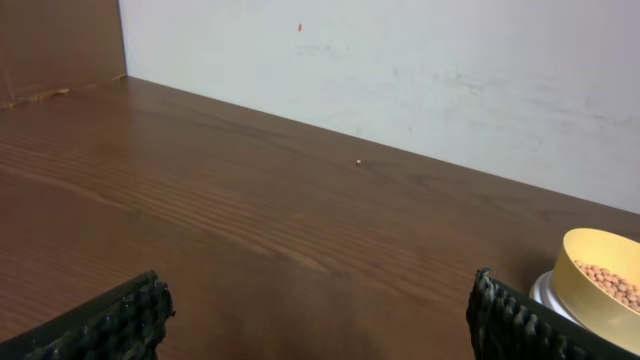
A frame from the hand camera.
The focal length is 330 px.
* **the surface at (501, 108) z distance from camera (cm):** 54
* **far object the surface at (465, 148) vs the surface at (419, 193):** surface at (465, 148)
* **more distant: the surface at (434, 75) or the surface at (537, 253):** surface at (434, 75)
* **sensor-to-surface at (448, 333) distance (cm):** 29
